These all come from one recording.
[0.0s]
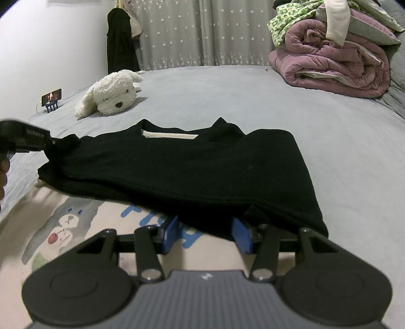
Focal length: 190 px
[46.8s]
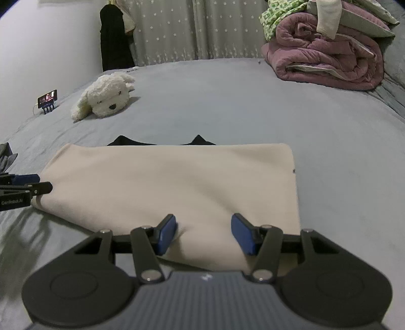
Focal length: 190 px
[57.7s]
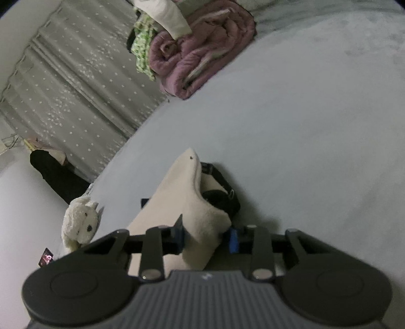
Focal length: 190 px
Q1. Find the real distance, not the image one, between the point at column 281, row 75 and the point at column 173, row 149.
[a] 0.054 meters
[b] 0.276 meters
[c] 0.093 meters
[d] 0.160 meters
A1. [b] 0.276 meters

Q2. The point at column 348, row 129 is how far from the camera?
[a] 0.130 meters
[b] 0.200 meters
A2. [a] 0.130 meters

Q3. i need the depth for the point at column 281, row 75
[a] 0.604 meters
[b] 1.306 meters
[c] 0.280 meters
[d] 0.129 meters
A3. [c] 0.280 meters

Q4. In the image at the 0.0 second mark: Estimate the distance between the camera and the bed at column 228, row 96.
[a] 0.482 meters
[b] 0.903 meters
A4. [a] 0.482 meters

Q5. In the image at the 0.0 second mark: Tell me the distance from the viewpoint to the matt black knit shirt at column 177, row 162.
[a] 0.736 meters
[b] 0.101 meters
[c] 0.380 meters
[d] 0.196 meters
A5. [d] 0.196 meters

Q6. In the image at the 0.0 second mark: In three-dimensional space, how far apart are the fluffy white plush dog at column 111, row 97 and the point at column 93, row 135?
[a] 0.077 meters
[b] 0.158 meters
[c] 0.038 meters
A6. [b] 0.158 meters

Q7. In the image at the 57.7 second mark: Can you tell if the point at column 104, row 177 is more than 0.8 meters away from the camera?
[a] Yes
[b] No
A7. [a] Yes

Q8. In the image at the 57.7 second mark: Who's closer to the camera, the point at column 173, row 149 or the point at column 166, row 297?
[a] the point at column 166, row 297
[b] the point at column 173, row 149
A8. [a] the point at column 166, row 297

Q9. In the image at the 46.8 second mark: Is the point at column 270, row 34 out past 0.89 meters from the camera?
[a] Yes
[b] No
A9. [b] No

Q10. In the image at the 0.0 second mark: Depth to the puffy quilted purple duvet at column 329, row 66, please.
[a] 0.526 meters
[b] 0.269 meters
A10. [a] 0.526 meters

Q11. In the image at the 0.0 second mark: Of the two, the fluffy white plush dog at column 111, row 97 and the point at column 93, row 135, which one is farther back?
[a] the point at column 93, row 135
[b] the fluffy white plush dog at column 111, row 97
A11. [b] the fluffy white plush dog at column 111, row 97

